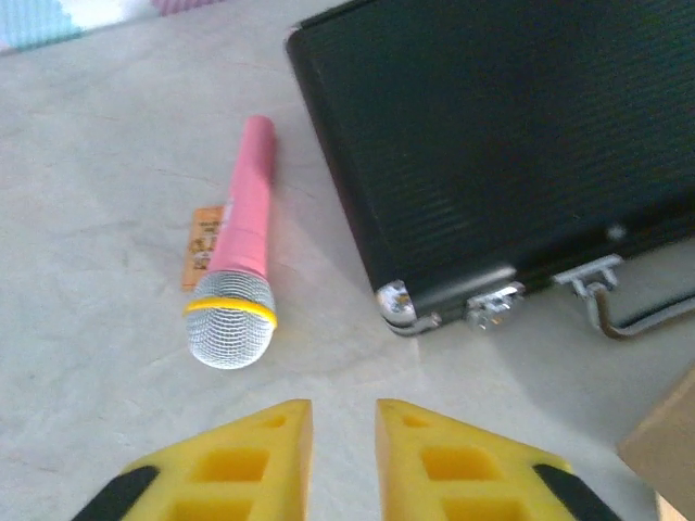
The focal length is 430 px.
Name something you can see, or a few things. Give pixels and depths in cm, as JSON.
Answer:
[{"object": "pink microphone", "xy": [239, 255], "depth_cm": 24.9}]

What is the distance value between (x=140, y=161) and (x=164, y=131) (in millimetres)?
32

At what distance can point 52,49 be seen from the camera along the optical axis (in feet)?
1.435

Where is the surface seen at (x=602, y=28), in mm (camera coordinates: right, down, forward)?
(133, -119, 216)

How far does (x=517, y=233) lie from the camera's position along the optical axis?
188 mm

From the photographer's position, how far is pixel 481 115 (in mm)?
213

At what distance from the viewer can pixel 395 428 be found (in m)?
0.076

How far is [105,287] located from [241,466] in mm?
282

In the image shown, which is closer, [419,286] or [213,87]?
[419,286]

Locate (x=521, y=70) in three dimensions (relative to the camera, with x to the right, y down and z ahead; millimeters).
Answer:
(93, -99, 217)

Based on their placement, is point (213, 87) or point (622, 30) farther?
point (213, 87)

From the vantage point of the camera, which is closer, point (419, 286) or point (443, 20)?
point (419, 286)

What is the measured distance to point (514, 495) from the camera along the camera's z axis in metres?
0.058

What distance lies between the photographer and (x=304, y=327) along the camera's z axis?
0.858 ft

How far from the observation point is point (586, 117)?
0.656 ft

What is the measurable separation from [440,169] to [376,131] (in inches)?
1.62

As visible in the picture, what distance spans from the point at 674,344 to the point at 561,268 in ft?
0.257

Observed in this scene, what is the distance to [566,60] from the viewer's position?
21.3 cm
